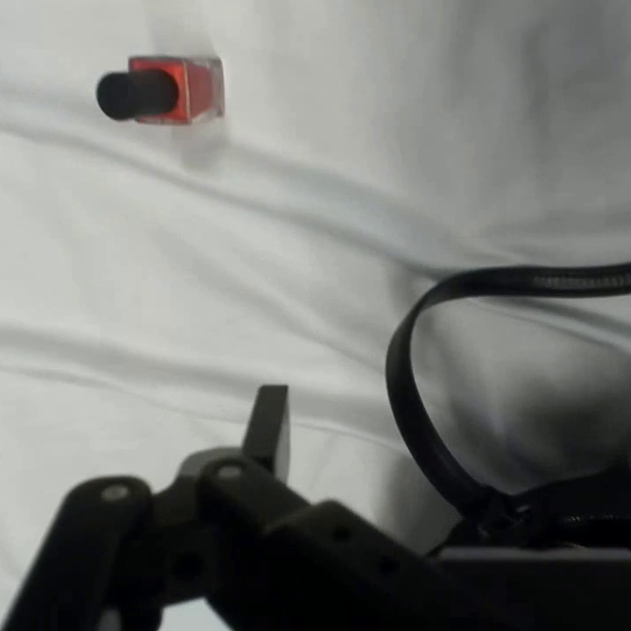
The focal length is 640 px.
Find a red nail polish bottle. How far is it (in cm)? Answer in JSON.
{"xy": [168, 93], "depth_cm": 26.1}
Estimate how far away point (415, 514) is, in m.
0.38
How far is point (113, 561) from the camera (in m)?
0.09
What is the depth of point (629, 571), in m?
0.09
